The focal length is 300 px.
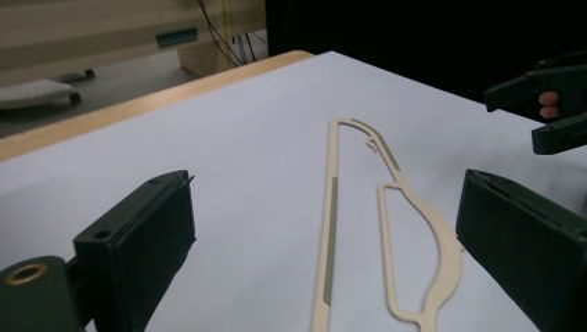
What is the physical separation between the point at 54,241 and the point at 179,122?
210mm

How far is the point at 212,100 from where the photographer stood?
0.476m

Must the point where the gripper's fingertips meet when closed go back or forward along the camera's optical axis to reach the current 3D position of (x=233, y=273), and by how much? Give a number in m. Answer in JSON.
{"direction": "forward", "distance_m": 0.135}

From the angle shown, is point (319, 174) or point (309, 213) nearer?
point (309, 213)

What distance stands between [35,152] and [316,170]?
33.9 centimetres

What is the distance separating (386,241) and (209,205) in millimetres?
176

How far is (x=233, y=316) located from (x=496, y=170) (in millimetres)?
342

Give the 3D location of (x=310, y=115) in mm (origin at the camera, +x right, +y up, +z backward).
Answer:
(26, 76, -453)

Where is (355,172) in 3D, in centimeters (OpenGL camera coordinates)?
(7.2, -0.7, -35.5)

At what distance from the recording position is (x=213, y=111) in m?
0.452

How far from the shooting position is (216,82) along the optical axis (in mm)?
568

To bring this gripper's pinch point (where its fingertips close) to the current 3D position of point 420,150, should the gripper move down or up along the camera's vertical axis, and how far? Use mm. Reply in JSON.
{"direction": "up", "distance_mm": 29}

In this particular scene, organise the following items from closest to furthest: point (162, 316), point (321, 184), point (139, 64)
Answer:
point (162, 316), point (321, 184), point (139, 64)

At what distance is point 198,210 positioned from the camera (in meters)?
0.300

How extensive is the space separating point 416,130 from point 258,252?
0.292 meters

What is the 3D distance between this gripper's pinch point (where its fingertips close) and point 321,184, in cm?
22.3

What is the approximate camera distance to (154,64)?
6.798ft

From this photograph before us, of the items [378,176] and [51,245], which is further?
[378,176]

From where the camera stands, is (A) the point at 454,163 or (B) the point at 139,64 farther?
(B) the point at 139,64

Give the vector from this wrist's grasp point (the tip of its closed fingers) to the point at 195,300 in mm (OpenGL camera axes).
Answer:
(-85, -96, -116)

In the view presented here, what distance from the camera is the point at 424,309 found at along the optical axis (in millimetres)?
229

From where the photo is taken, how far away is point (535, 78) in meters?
0.291

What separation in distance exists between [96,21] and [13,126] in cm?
71.3

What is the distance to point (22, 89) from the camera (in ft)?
4.801

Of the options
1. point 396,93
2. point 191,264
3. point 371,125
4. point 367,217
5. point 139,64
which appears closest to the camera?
point 191,264

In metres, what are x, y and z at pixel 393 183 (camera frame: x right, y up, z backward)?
(0.113, -0.019, -0.339)

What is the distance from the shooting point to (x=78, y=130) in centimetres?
43.2
